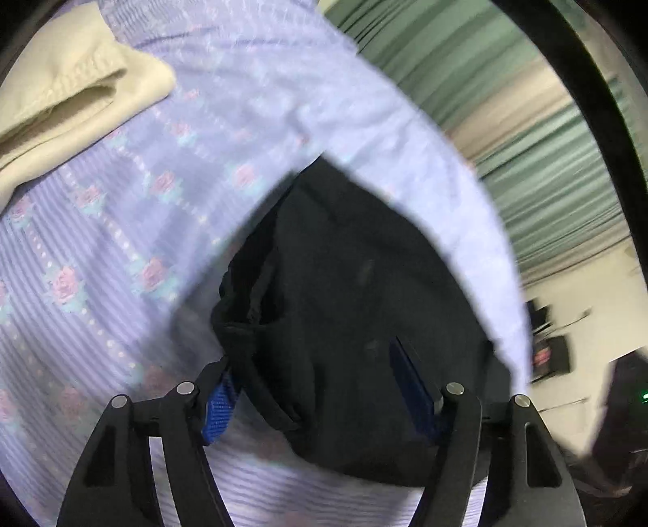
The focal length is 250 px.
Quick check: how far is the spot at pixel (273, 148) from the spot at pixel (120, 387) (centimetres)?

23

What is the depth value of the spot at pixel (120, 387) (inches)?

4

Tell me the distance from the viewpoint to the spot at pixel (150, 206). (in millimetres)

137

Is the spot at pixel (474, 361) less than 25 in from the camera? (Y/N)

Y

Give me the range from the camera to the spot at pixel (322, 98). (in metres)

0.32

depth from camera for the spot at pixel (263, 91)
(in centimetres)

24

